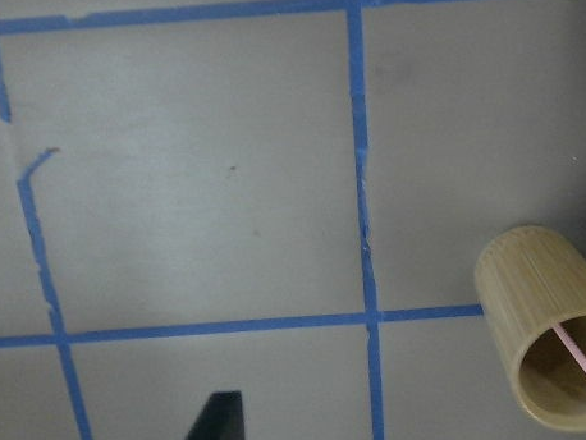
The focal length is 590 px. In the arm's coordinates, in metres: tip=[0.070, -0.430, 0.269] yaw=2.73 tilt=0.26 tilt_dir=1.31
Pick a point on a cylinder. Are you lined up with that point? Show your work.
Cylinder: at (536, 283)
Spot straight below the gripper: (377, 136)
Error right in the picture ≈ 0.099 m
Error up in the picture ≈ -0.081 m
Picture right, in the arm's axes = (cos(yaw), sin(yaw)) = (cos(2.73), sin(2.73)) = (-0.916, 0.400)
Picture up, in the arm's axes = (-sin(yaw), cos(yaw)) = (-0.400, -0.916)
Move = error right × picture right + error up × picture up = 0.099 × (-0.916, 0.400) + (-0.081) × (-0.400, -0.916) = (-0.058, 0.114) m
New position = tip + move = (0.070, -0.430) + (-0.058, 0.114) = (0.012, -0.316) m
Length of the move = √((-0.058)² + 0.114²) = 0.128 m
Lined up (within 0.02 m)? 0.128 ≥ 0.02, so no
